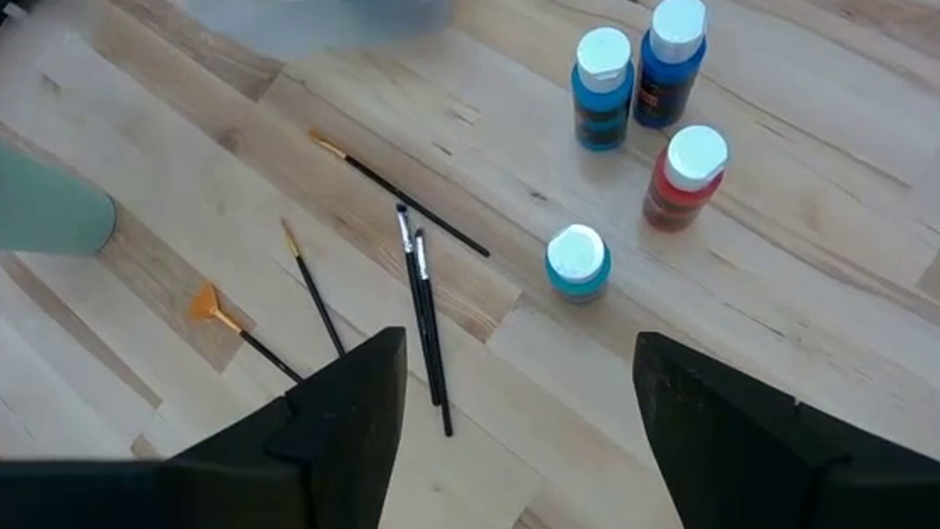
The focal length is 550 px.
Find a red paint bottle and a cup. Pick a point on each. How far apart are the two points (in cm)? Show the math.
Red paint bottle: at (692, 162), depth ≈ 25.9 cm
Cup: at (7, 203), depth ≈ 35.7 cm
Offset in the image plane ≈ 40.9 cm
Depth offset = 35.7 − 25.9 = 9.8 cm
Straight-line distance = √(offset in the image plane² + depth offset²) = √(40.9² + 9.8²) = 42.1 cm
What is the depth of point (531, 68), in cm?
39.3
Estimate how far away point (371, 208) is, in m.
0.400
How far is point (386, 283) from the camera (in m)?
0.387
